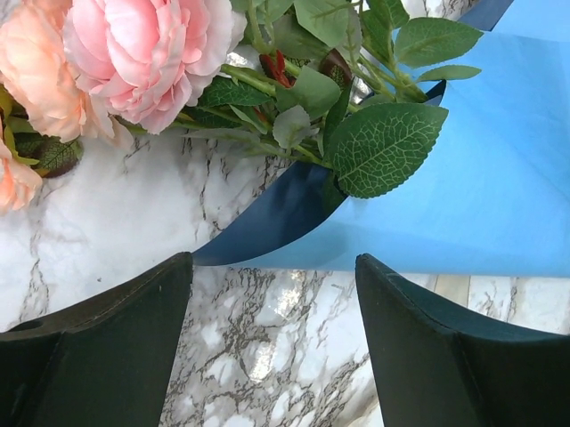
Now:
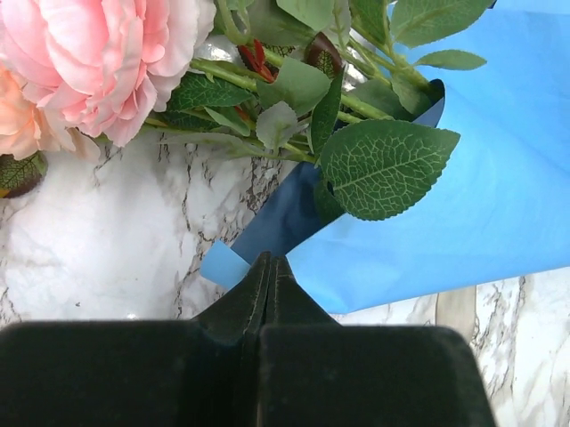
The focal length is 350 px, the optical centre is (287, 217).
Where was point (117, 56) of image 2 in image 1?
[163, 55]
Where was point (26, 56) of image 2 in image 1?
[87, 52]
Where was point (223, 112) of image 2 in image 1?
[245, 111]
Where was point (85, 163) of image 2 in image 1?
[117, 151]
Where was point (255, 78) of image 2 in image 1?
[274, 84]
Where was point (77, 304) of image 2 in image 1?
[99, 279]
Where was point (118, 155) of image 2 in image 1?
[147, 146]
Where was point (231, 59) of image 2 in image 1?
[253, 67]
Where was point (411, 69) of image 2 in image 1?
[414, 87]
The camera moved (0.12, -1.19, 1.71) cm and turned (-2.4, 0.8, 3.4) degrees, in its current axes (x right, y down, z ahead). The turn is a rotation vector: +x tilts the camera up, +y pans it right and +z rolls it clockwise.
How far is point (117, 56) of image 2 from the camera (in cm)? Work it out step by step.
Same point in image 1: (163, 55)
Lens distortion: small
Corrected for the turn = (163, 55) rotated by (2.4, -0.8, -3.4) degrees = (145, 44)
Disparity in x = 145 - 117 = 28 px
Pixels from centre = 145 - 287 = -142 px
Depth = (focal length * move right - pixels from centre * move ahead) / disparity = (350 * 0.12 - (-142) * 1.71) / 28 = (42 - (-242.82)) / 28 = 284.82 / 28 = 10.2 cm
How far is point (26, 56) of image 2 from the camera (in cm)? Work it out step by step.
Same point in image 1: (87, 52)
Lens distortion: small
Corrected for the turn = (87, 52) rotated by (2.4, -0.8, -3.4) degrees = (66, 45)
Disparity in x = 66 - 26 = 40 px
Pixels from centre = 66 - 287 = -221 px
Depth = (focal length * move right - pixels from centre * move ahead) / disparity = (350 * 0.12 - (-221) * 1.71) / 40 = (42 - (-377.91)) / 40 = 419.91 / 40 = 10.5 cm
